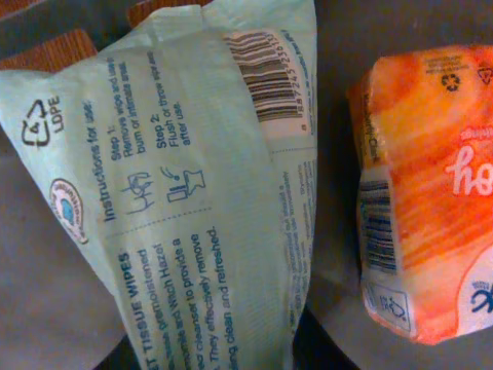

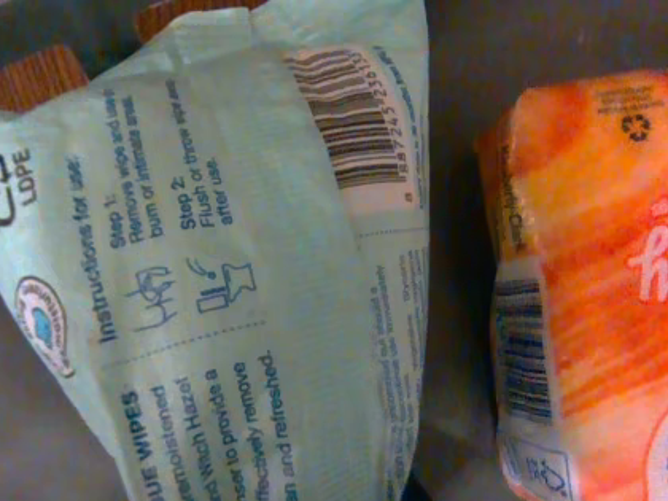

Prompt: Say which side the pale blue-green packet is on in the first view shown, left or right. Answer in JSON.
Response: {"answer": "left"}

